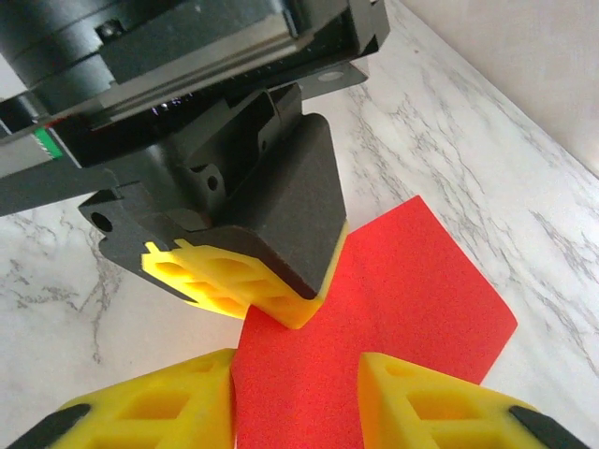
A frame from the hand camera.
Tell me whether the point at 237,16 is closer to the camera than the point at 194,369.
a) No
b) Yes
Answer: b
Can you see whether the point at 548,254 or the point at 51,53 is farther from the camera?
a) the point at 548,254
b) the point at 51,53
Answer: a
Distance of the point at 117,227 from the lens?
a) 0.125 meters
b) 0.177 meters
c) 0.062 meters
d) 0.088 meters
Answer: d
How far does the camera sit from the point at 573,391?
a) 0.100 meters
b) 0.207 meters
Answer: b
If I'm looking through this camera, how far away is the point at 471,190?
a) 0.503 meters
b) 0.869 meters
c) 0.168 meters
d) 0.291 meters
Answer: d
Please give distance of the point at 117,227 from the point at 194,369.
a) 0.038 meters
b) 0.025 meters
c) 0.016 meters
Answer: a
